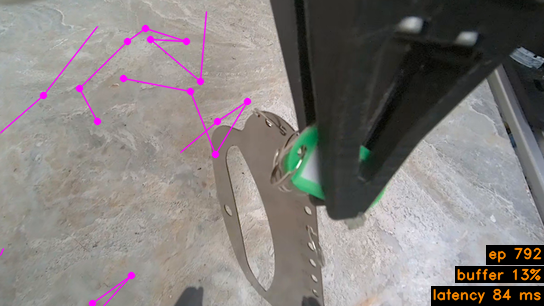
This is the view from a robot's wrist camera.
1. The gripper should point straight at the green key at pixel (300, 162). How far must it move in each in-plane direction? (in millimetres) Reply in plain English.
To line the gripper up with the green key at pixel (300, 162), it should move 17 millimetres right and 34 millimetres up.
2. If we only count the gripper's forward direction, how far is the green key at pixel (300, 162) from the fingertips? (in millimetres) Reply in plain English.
The green key at pixel (300, 162) lies ahead of the gripper tips, along the gripper axis, by 21 millimetres.
